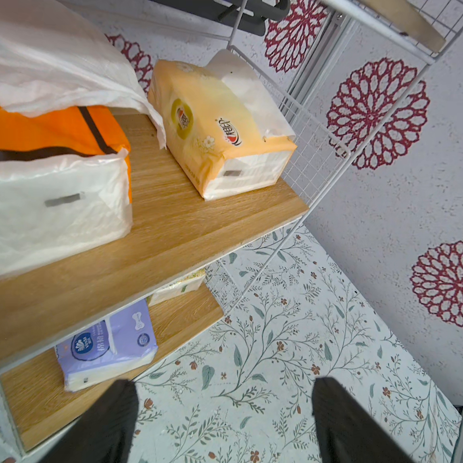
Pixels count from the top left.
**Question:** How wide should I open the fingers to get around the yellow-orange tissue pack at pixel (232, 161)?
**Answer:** Probably around 2.9 in.

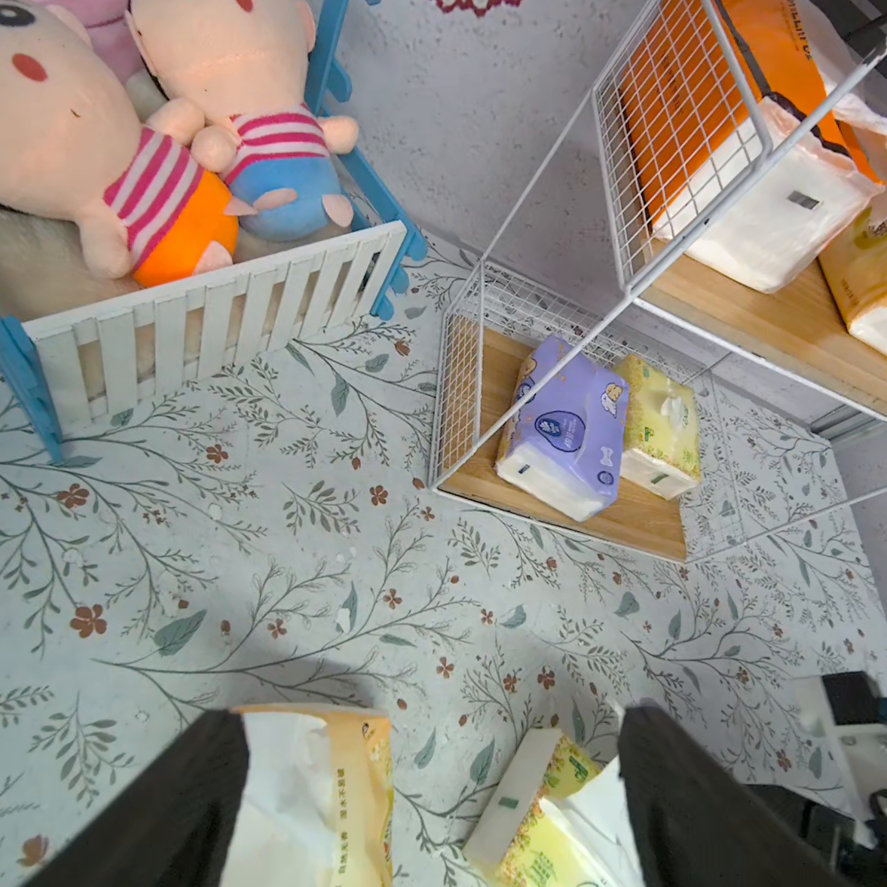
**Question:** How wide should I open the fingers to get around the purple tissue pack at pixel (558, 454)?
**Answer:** Probably around 4.1 in.

